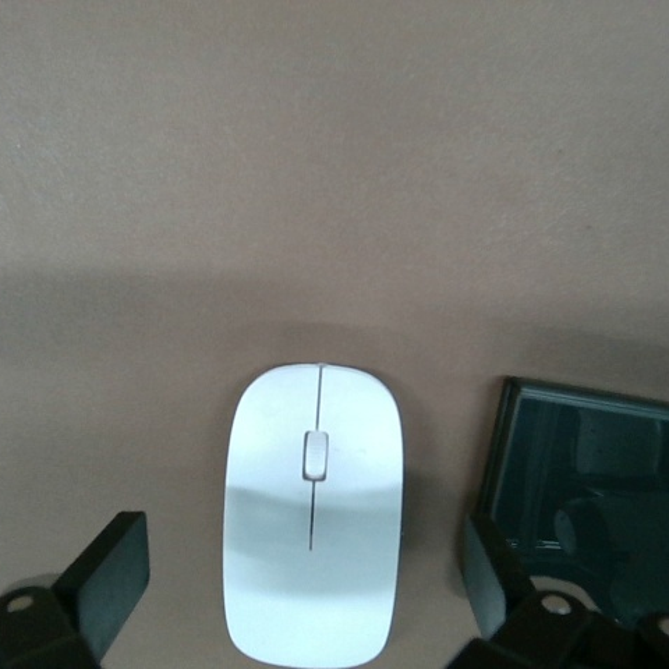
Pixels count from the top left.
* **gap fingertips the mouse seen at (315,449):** 2.9 cm
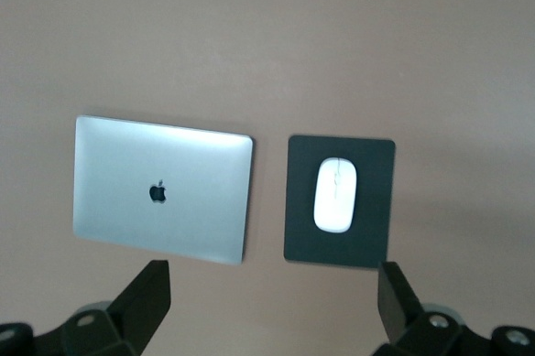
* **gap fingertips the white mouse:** 37.4 cm
